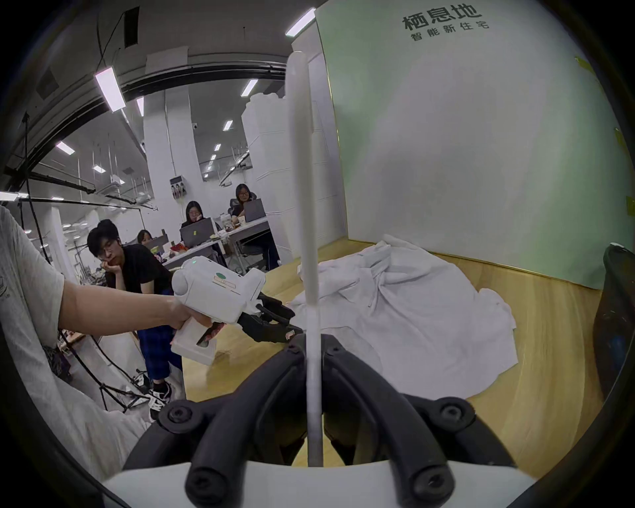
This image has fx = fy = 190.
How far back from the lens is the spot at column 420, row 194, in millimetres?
It's about 508 mm away.
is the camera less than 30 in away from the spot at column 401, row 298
yes
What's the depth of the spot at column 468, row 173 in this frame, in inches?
14.5 in, roughly.
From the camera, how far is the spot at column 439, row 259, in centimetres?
Around 46.9 cm.
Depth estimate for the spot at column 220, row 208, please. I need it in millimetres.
Somewhere near 3827 mm.
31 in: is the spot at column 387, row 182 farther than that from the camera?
no
